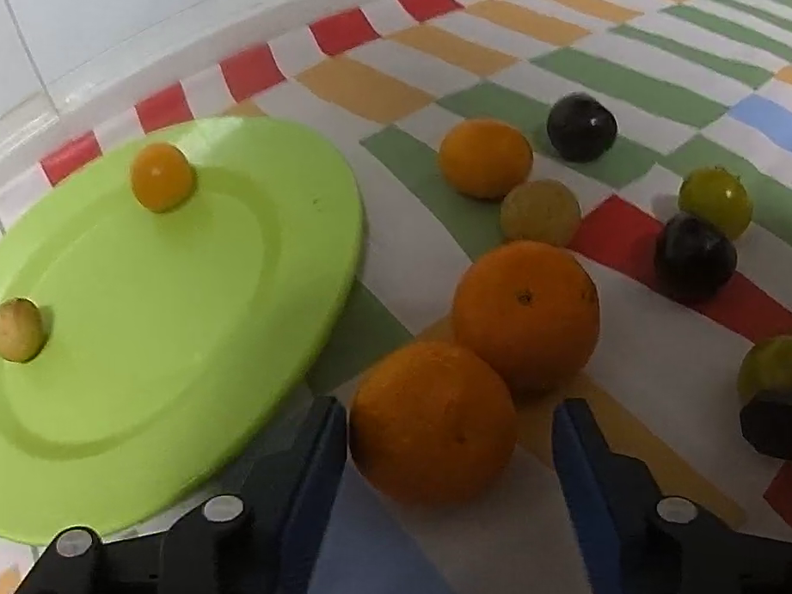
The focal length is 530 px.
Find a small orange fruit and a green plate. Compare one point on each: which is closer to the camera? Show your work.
Small orange fruit: at (433, 419), depth: about 10.9 cm
Green plate: at (185, 322), depth: about 17.5 cm
Compare the depths: 10.9 < 17.5
Answer: small orange fruit
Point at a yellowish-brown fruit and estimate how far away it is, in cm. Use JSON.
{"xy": [17, 338], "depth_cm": 16.0}
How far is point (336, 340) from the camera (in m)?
0.167
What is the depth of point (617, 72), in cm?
27.5
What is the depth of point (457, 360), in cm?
11.9
